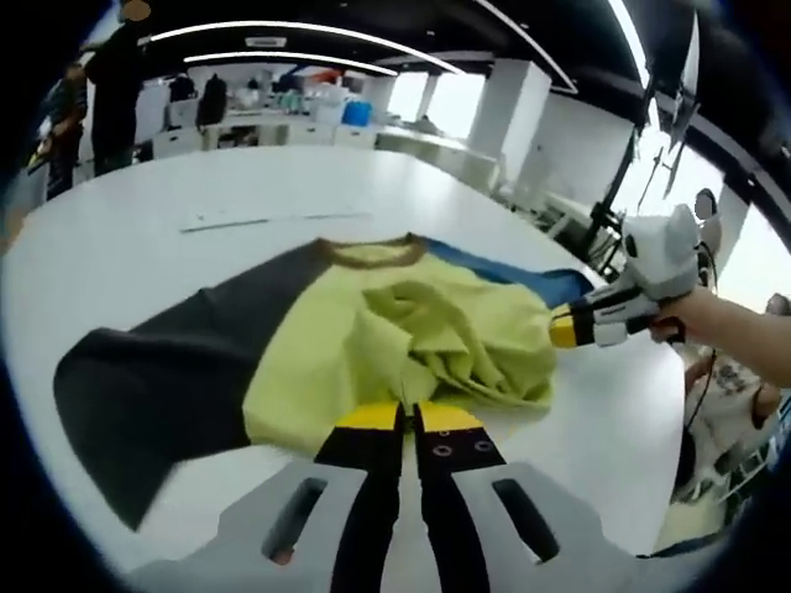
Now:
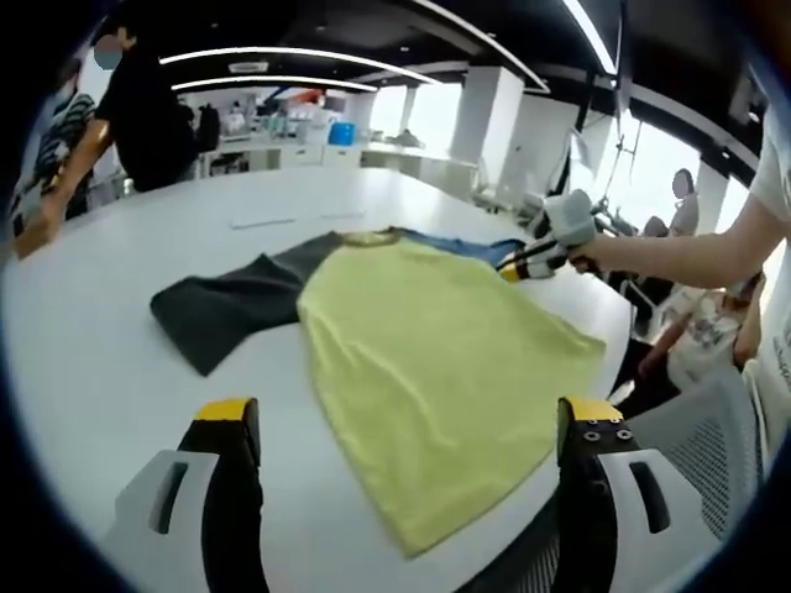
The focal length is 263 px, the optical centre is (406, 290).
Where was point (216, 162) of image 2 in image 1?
[227, 136]
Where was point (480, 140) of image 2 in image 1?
[501, 135]
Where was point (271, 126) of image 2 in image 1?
[285, 103]
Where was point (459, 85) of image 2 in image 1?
[483, 77]
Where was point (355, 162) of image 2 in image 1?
[369, 144]
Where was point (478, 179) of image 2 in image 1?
[497, 175]
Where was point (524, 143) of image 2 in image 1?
[546, 143]
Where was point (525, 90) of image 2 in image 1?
[553, 89]
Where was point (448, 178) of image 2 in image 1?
[466, 170]
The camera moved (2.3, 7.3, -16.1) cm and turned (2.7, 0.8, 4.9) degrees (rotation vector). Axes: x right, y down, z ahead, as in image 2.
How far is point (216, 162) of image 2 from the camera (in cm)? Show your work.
Same point in image 1: (227, 136)
Lens distortion: too large to triangulate
Depth by eye: about 326.2 cm
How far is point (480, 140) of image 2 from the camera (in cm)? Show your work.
Same point in image 1: (501, 135)
Lens distortion: too large to triangulate
Depth by eye: about 367.1 cm
